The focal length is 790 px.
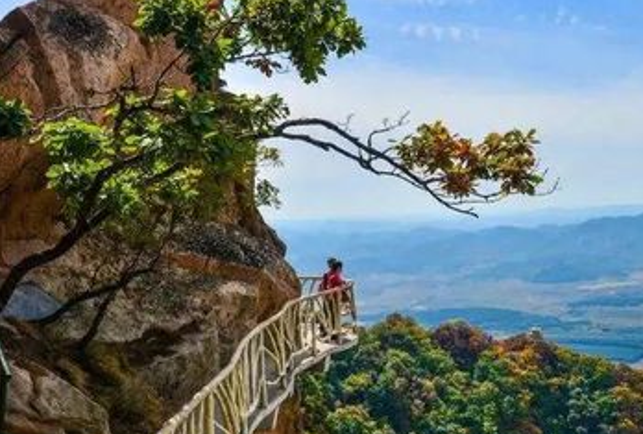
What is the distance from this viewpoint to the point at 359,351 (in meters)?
52.4

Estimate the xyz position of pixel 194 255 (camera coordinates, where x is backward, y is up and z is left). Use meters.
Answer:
(-16.23, -0.78, 2.51)

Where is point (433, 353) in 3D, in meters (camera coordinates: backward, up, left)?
(-52.14, -9.10, -7.47)

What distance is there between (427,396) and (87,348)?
3686cm

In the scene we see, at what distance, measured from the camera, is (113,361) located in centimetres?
1321

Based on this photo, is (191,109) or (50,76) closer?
(191,109)

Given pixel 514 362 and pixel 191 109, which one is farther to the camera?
pixel 514 362

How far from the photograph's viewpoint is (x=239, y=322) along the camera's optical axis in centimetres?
1589

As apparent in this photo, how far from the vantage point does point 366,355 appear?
170 ft

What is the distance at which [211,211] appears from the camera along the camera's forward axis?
41.2ft

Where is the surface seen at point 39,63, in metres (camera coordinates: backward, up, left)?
(-15.28, 2.84, 5.18)

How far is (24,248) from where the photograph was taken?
1514 cm

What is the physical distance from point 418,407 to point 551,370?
39.9 ft

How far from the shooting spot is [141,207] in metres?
11.4

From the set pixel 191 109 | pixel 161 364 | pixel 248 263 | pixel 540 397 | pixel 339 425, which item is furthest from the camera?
pixel 540 397

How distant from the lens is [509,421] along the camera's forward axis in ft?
159

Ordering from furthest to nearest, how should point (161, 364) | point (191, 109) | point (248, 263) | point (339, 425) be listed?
point (339, 425)
point (248, 263)
point (161, 364)
point (191, 109)

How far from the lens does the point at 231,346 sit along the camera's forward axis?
50.3 feet

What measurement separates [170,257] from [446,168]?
7404mm

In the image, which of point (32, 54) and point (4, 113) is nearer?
point (4, 113)

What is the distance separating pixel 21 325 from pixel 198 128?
5.14 m

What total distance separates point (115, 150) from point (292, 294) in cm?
899

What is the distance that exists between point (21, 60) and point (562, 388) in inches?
1777
